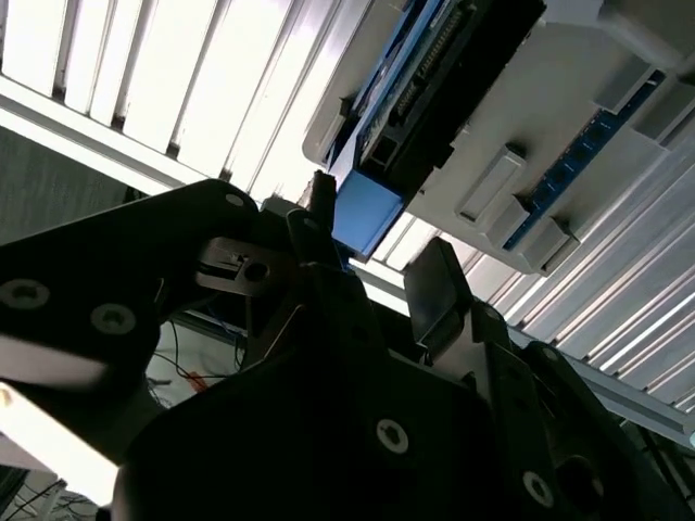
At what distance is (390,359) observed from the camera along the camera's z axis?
3.15 inches

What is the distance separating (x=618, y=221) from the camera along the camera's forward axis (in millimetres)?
319

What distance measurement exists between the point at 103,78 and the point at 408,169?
0.239 metres

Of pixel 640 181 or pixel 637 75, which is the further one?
pixel 640 181

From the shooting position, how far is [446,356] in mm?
111

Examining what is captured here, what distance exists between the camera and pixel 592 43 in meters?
0.250

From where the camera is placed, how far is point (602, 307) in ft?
1.190

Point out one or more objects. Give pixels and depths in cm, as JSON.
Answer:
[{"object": "worktop slats", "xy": [163, 75], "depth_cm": 27.4}, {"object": "disk", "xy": [366, 213], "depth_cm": 14.7}]

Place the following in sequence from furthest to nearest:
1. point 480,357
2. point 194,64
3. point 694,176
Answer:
point 694,176 → point 194,64 → point 480,357

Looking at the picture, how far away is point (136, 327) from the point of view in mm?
68

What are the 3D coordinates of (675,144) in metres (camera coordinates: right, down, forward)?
(0.204, -0.070, 0.263)

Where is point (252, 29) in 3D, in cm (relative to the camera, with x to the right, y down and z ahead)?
(-5.7, -13.9, 25.9)

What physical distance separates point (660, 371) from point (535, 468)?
1.408 feet

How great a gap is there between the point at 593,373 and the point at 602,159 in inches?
8.67

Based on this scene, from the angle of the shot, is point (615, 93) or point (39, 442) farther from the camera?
point (615, 93)

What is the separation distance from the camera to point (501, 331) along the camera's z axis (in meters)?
0.113

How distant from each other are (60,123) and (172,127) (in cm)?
8.0

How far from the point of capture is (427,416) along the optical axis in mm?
75
